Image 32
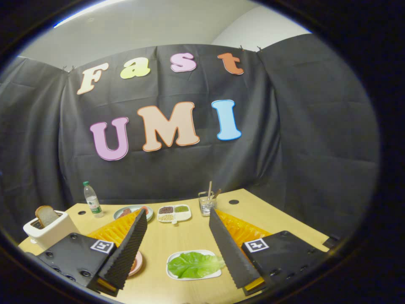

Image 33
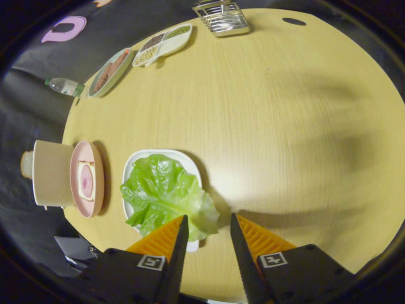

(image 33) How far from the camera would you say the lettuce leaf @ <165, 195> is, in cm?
18.8 centimeters
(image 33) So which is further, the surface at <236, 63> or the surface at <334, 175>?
the surface at <236, 63>
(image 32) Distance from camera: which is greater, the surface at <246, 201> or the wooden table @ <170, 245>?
the surface at <246, 201>
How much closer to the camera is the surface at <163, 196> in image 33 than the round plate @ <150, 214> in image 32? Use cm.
39.4 centimeters
